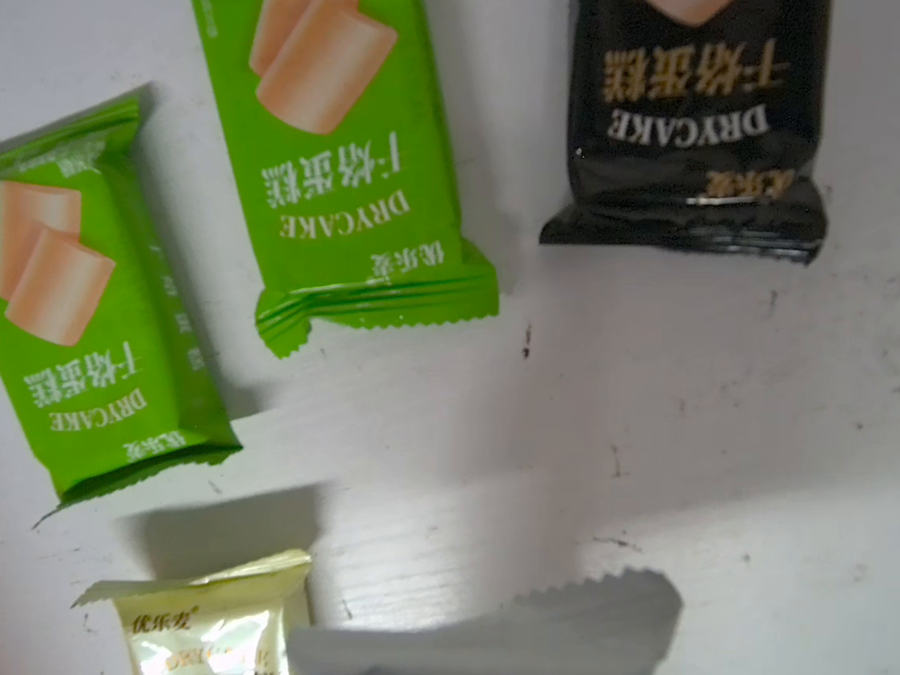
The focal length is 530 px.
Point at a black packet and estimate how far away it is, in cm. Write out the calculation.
Position in the image: (697, 91)
Opposite edges: (573, 72), (823, 91)
Apparent size = √((823 − 573)² + (91 − 72)²) = 251 px
Actual size ≈ 4.3 cm
Distance = focal length × actual size ÷ apparent size = 530 × 4.3 ÷ 251 = 9.1 cm
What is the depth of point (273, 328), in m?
0.11
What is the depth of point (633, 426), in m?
0.12
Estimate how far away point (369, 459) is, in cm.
12.7
